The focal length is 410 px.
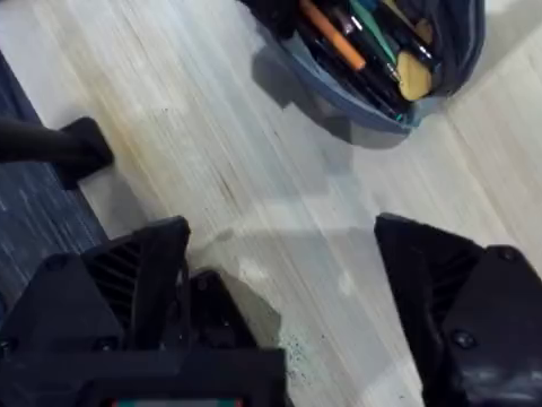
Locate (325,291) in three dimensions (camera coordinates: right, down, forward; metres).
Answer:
(0.049, 0.078, 0.370)

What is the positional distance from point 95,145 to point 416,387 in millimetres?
356

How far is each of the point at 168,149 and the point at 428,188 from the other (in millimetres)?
233

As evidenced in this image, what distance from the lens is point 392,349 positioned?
371mm

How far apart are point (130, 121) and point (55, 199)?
102.0cm

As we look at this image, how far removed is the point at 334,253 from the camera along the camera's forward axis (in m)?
0.368

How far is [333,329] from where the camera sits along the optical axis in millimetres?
371

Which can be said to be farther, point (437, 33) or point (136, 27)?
point (136, 27)

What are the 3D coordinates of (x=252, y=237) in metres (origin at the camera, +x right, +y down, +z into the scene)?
(-0.017, 0.031, 0.369)

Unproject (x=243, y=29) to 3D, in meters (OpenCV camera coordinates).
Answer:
(-0.024, -0.153, 0.362)

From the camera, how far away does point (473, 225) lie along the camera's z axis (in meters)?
0.365

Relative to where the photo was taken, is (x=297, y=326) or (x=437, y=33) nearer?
(x=437, y=33)

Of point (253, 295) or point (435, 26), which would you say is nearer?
point (435, 26)

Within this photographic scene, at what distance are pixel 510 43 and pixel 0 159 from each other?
0.410m

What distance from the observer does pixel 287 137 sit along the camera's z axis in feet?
1.199

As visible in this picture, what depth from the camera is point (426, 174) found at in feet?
1.195

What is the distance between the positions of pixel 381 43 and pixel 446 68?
5.7 cm

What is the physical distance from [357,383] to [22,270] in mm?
1210

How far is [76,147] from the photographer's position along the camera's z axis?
1.094 feet

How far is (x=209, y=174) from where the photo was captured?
36.8cm

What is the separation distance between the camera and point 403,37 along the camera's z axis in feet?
1.069
